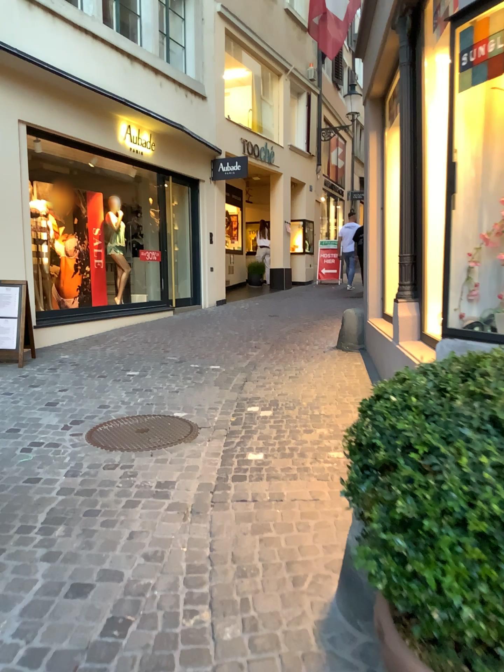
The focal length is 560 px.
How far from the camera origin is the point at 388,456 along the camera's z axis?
0.95 meters

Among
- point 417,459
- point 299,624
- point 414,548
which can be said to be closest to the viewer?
point 414,548

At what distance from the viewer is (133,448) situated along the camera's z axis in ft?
11.1

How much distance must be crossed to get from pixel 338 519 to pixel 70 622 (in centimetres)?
118

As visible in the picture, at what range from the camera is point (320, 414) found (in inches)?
156

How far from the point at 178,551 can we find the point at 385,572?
1566mm

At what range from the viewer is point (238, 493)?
278 cm

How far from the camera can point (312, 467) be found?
3.07m

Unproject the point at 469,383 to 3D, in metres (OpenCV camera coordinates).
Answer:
(0.41, 0.10, 1.05)

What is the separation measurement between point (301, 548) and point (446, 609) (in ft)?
4.98

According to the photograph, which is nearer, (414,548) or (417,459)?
(414,548)

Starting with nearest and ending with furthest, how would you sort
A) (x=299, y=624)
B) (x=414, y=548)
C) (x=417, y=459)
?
(x=414, y=548)
(x=417, y=459)
(x=299, y=624)

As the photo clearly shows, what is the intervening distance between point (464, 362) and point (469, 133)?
3.18 feet

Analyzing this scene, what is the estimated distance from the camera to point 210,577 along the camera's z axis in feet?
6.84

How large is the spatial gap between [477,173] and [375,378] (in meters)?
3.27

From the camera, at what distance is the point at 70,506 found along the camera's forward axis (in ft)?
8.61

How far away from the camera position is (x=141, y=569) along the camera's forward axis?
2127 millimetres

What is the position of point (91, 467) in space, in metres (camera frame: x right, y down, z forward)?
(-0.88, 0.77, 3.09)

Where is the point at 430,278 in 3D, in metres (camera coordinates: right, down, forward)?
(1.19, -0.33, 3.69)

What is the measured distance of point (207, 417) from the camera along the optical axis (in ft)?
13.1

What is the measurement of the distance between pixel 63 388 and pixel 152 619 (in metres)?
3.09

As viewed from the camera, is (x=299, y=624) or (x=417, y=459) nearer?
(x=417, y=459)
